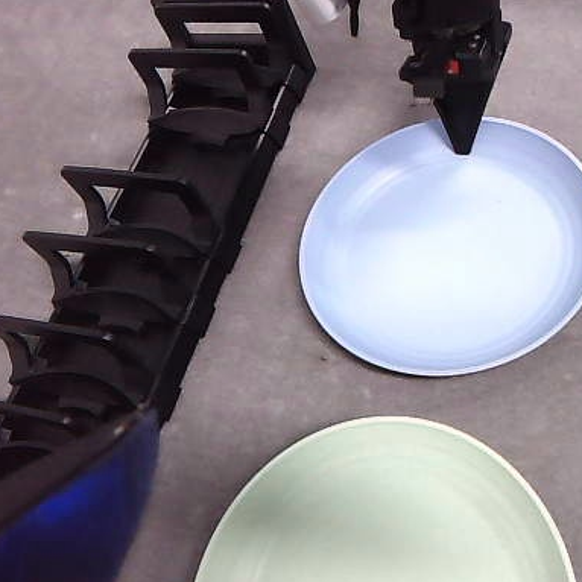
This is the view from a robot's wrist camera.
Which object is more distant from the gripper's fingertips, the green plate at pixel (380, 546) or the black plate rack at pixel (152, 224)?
black plate rack
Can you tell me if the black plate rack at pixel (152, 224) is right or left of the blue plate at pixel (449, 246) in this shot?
left
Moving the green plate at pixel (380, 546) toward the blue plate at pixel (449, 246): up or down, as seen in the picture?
up
